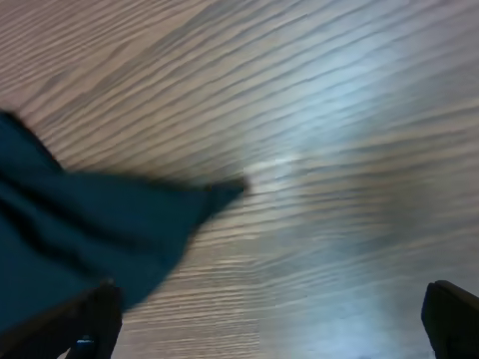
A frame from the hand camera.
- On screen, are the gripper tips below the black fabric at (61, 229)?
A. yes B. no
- A. yes
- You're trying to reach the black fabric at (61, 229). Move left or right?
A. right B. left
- B. left
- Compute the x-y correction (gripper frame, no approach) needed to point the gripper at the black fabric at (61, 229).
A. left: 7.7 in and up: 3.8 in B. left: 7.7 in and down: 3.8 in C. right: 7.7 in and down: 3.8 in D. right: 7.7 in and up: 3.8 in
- B. left: 7.7 in and down: 3.8 in
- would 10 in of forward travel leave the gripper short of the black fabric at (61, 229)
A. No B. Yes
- A. No
